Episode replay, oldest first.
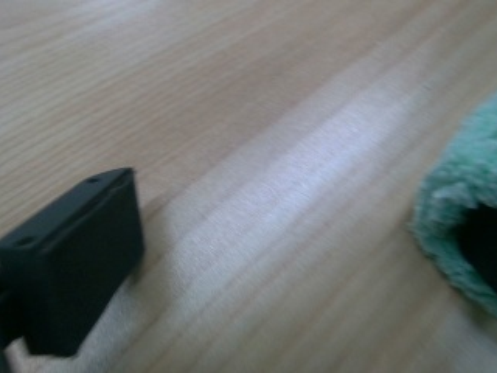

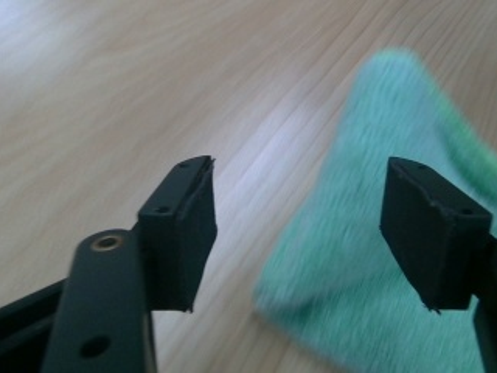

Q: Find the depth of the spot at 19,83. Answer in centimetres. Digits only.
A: 19.7
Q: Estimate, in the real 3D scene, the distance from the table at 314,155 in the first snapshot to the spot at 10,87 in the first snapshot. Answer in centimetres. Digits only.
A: 10.7
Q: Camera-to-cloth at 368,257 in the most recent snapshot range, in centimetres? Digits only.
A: 15.3
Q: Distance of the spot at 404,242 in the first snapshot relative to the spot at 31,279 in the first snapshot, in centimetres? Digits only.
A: 8.9
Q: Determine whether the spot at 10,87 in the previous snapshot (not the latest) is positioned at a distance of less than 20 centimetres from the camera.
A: yes
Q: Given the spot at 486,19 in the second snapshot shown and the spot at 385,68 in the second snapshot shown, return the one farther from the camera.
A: spot at 486,19 in the second snapshot shown
